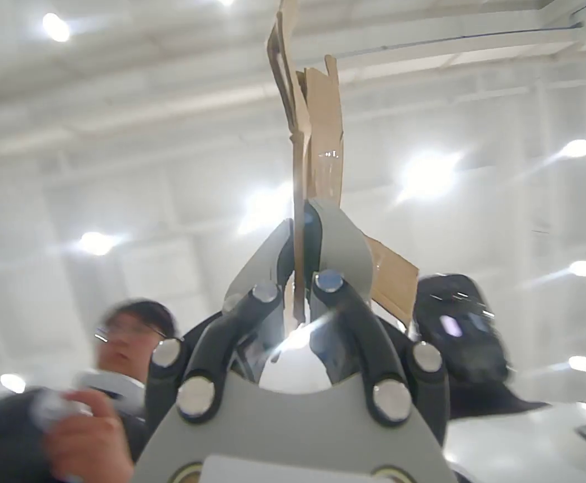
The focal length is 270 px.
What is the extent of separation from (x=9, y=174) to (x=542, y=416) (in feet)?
21.327

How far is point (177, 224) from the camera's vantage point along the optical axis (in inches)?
171.34

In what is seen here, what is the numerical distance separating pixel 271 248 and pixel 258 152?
421.3 centimetres

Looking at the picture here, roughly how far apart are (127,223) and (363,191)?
3.945 meters

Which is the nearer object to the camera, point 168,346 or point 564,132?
point 168,346

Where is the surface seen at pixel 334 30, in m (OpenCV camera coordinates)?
(0.601, -2.960, 3.463)

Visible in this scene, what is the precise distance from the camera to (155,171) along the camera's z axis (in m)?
4.214

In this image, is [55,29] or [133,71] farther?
[133,71]

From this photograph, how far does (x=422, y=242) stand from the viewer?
424.7 cm

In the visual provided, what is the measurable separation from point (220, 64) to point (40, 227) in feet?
13.086

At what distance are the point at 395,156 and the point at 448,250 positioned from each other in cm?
169.2

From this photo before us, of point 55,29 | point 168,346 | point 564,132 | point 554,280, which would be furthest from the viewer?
point 554,280

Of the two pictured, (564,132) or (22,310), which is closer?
(564,132)

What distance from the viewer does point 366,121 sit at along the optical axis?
12.869ft

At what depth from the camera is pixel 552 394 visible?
14.745 ft

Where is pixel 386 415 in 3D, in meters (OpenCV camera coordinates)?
(0.019, 0.036, 0.057)

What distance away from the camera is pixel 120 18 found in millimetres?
3046

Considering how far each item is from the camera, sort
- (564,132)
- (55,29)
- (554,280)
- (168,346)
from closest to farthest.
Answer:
1. (168,346)
2. (55,29)
3. (564,132)
4. (554,280)

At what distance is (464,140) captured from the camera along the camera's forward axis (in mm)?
3874

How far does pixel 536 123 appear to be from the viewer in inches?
146.10

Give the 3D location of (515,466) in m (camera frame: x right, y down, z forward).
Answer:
(0.255, 0.259, 0.303)

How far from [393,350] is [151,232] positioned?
492.6 centimetres

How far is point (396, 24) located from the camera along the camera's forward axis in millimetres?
3389
